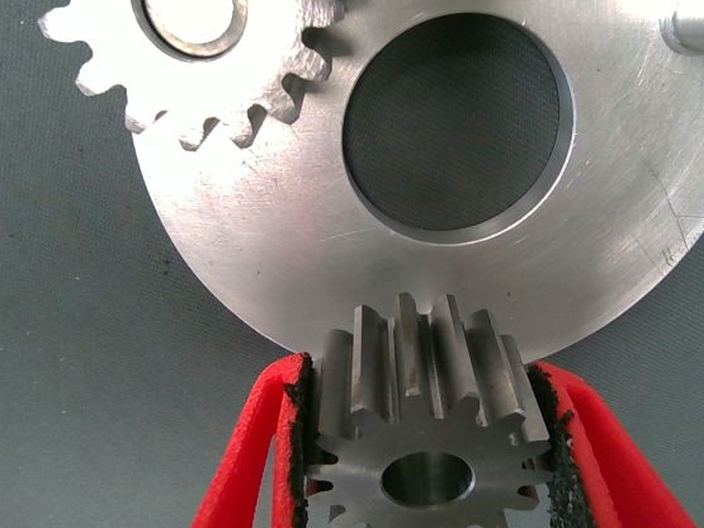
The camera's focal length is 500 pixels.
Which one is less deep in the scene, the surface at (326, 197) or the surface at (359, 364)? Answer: the surface at (359, 364)
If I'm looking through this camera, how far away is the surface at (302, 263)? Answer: approximately 11.8cm
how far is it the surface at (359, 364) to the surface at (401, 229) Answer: approximately 4.7cm
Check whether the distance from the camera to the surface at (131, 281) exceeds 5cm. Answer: yes
